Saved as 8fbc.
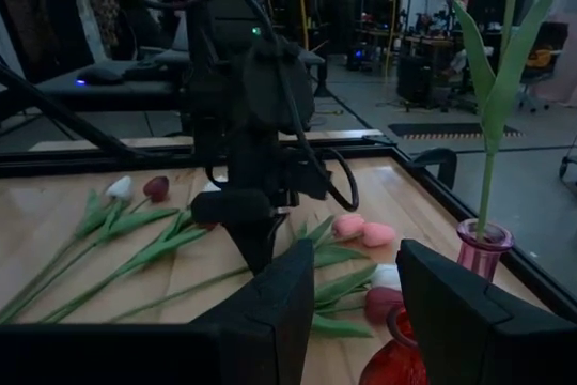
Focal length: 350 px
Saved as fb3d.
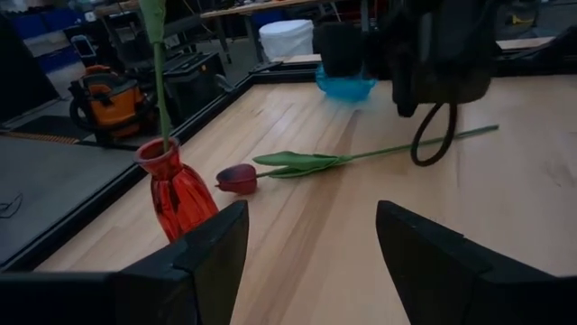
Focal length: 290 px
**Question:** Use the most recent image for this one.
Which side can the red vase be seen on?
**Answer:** left

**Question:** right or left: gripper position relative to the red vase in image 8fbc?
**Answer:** left

